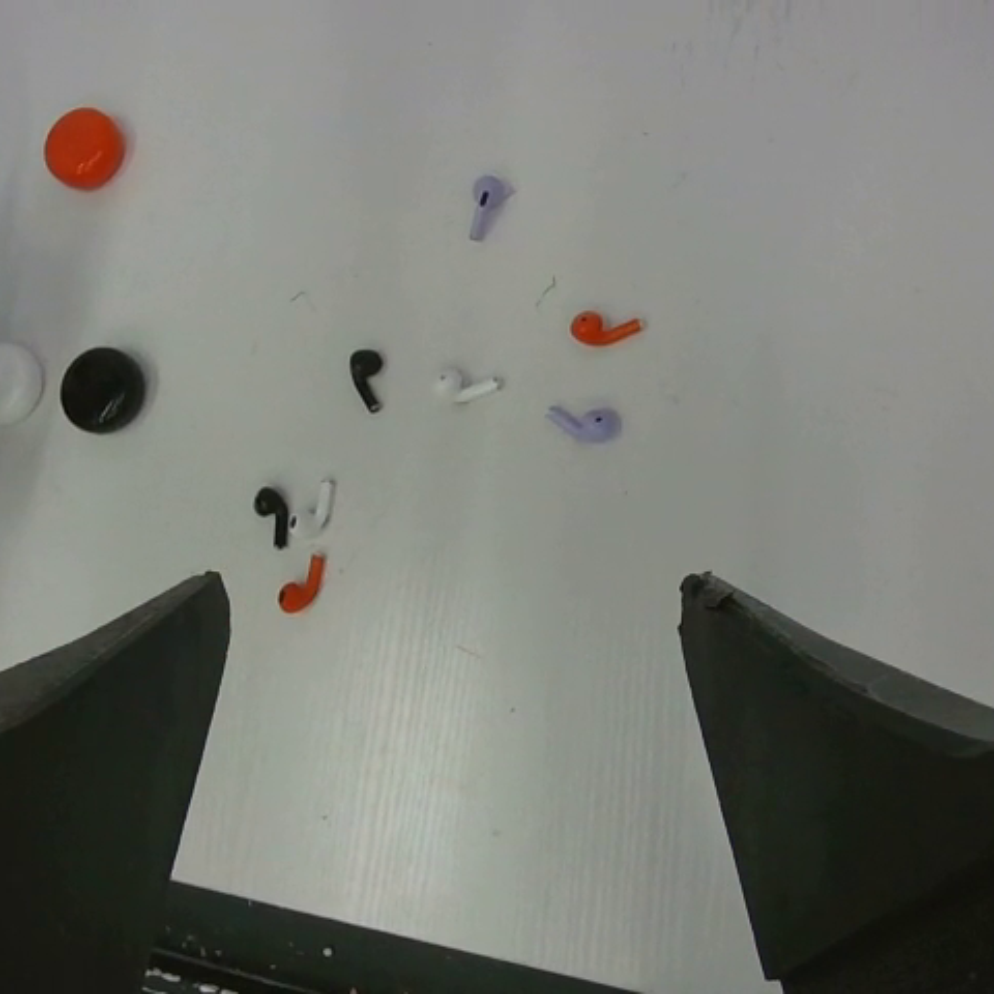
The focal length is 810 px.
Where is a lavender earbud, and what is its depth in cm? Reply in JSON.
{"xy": [597, 425], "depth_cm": 36.8}
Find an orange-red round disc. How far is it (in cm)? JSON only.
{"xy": [85, 143], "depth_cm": 47.6}
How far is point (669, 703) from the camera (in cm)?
34.6
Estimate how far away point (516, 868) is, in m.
0.352
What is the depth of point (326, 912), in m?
0.373
